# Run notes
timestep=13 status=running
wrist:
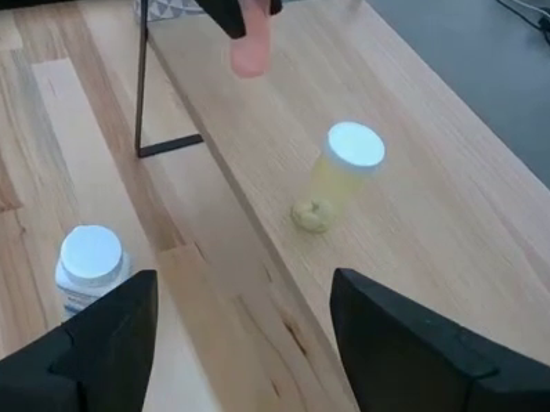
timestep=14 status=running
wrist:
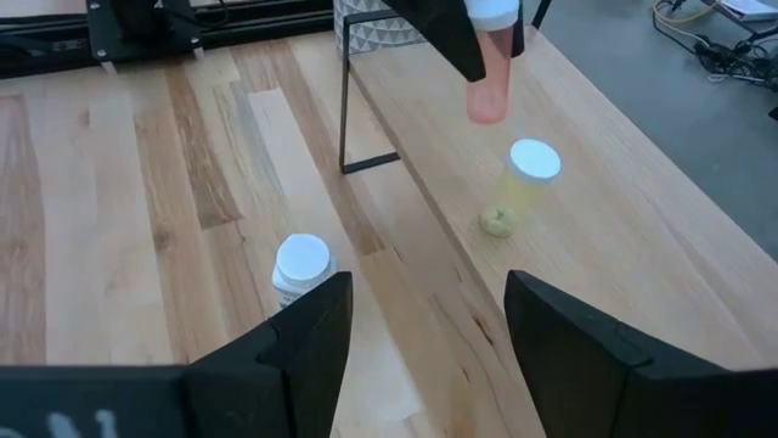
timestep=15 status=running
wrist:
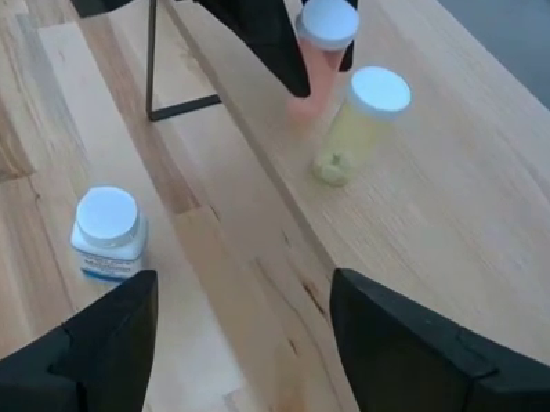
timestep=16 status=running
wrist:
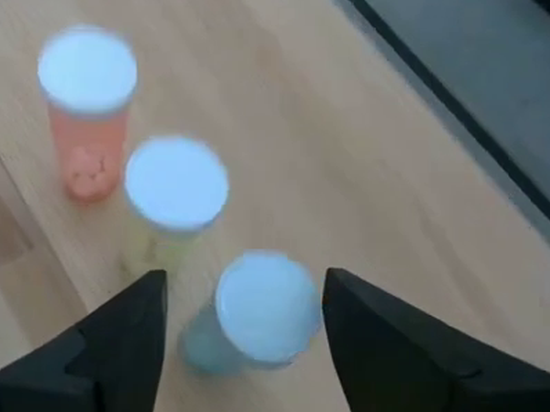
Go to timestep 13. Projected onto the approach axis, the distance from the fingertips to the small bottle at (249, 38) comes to 7 inches.
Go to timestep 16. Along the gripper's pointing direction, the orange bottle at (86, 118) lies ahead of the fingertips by 1 inch.
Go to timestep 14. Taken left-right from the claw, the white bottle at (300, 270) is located 3 inches to the left.
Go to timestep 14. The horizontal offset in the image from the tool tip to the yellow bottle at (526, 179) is 2 inches to the right.
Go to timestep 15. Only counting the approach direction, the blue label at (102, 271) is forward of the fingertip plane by 8 inches.
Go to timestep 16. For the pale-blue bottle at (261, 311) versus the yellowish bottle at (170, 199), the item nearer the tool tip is the pale-blue bottle.
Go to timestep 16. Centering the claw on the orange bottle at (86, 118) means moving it 2 inches to the left and 1 inch up.
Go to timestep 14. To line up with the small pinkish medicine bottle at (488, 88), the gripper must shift right.
